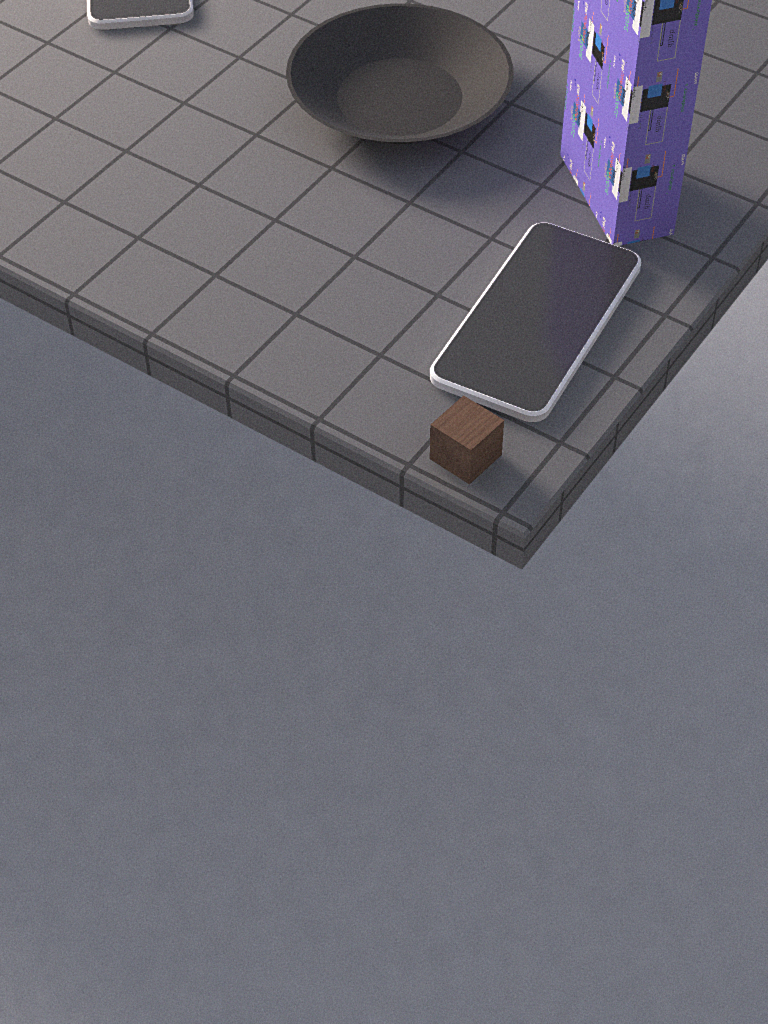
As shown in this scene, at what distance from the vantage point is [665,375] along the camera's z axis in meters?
0.967

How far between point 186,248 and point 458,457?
24.0 cm

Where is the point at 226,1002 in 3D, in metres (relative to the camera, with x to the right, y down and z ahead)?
(-0.131, 0.408, 1.412)

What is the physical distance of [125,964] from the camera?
1434 millimetres

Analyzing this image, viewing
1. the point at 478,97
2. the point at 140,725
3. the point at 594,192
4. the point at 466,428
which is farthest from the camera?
the point at 140,725

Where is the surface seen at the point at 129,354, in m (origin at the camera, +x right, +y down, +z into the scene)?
(-0.148, -0.091, 0.987)

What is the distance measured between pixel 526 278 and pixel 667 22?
0.544 ft

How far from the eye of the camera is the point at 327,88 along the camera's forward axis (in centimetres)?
110.2

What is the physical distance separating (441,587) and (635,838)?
324mm

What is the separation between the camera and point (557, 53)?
44.76 inches

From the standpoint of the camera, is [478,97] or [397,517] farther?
[397,517]

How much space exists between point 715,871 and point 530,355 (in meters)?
0.703

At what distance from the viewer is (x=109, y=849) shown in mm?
1503

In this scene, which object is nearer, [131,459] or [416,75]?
[416,75]

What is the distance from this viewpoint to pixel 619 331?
3.182ft

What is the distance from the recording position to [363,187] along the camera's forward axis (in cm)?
105.1

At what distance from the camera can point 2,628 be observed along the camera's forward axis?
1.655m
